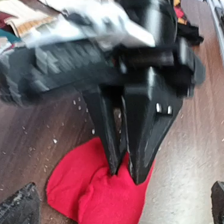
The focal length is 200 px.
In 3D, how far are the fingertips from the socks @ (x=89, y=189)? I need it in millimetres.

62 mm

